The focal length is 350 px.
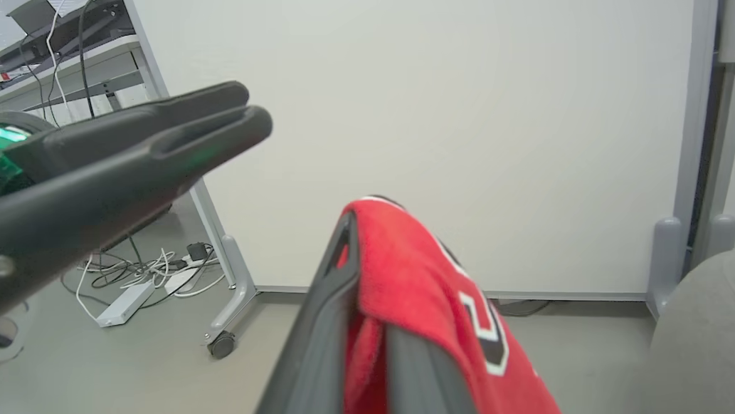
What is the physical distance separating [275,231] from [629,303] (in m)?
0.823

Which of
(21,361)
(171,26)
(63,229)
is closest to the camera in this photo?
(63,229)

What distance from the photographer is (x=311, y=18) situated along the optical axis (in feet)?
2.012

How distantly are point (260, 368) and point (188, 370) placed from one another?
203 millimetres

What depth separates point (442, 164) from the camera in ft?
2.165

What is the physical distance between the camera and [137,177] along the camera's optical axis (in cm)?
8.0

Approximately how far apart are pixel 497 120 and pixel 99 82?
3.724 feet

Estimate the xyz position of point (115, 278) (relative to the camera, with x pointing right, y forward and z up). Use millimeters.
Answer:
(-1034, 1405, -295)

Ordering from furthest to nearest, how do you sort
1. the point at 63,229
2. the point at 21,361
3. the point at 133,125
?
1. the point at 21,361
2. the point at 133,125
3. the point at 63,229

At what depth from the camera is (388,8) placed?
1.870 feet

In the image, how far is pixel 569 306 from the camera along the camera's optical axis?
0.765 meters

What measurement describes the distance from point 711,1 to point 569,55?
0.183 metres

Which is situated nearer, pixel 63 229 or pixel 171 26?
pixel 63 229

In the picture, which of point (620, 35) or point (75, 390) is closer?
point (620, 35)

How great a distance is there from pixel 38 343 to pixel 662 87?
176.2cm

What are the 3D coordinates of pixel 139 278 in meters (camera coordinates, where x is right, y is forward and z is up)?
(-0.897, 1.349, -0.283)

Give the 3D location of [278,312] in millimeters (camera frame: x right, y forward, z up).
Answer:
(-252, 975, -296)

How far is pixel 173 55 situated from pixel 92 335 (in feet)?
3.066

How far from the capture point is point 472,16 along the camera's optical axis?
1.762ft

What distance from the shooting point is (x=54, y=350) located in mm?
1050

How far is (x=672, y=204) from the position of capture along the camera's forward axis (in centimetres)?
56.7

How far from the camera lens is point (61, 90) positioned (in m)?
1.041

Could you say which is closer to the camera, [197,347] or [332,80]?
[332,80]
